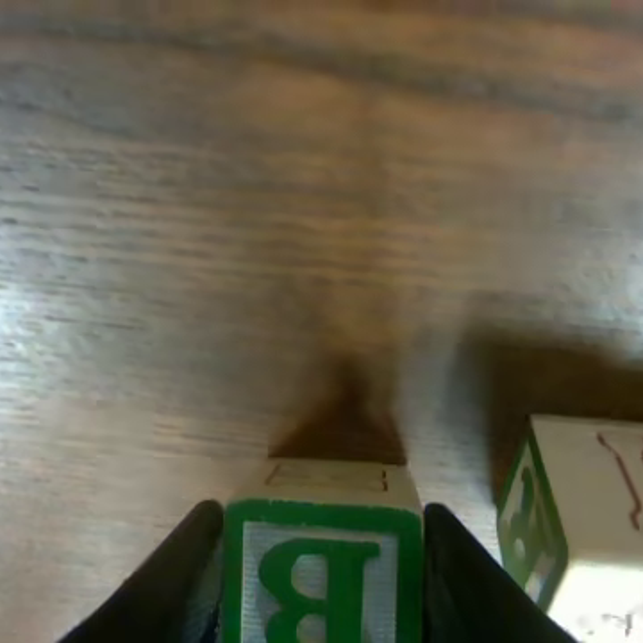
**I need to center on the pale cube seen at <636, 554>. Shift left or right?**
right

